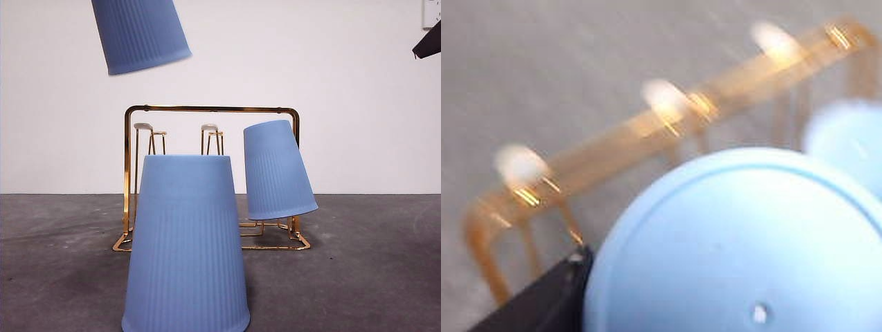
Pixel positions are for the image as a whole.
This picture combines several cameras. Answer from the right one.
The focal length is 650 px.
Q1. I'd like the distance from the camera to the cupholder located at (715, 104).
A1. 0.315m

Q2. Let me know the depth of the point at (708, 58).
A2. 0.610m

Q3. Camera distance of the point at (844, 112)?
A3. 0.346m

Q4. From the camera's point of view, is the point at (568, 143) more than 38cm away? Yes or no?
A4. yes

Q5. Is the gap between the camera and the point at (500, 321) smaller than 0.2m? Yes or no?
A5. yes

